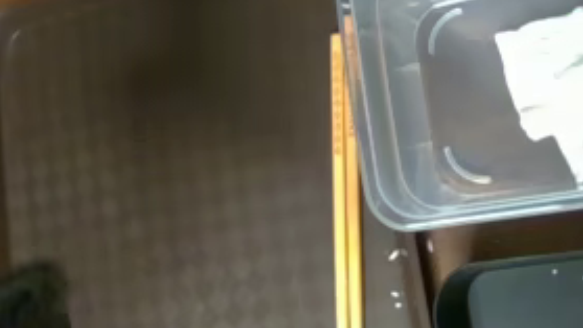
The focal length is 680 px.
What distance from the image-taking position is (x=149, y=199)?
0.46 meters

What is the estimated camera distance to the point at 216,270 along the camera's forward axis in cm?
43.8

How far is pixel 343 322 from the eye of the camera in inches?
15.78

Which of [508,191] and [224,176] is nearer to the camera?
[508,191]

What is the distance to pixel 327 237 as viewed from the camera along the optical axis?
408mm

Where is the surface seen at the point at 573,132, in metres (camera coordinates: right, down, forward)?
(0.145, -0.015, 0.333)

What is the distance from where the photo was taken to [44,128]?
1.633ft

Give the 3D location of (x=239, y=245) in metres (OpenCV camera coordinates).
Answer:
(-0.030, 0.049, 0.431)

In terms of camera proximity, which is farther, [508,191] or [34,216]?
[34,216]

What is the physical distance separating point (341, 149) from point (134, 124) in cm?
14.7

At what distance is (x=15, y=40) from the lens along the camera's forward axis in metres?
0.51

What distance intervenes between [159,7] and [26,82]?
0.12 meters

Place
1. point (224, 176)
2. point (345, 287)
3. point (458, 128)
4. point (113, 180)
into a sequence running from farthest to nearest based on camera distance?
point (113, 180) → point (224, 176) → point (345, 287) → point (458, 128)

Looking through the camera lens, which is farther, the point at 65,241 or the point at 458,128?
the point at 65,241

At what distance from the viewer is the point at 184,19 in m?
0.45

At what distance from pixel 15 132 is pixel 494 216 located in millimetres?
339

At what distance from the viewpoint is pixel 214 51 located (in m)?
0.44

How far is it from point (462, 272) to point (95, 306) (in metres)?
0.24

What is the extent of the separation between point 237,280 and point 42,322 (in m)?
0.34

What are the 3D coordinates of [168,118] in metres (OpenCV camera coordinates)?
(-0.078, -0.031, 0.456)

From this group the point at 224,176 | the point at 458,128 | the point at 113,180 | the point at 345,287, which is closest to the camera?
the point at 458,128

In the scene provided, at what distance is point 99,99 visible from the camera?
48.0cm

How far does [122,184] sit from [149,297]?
0.07 meters
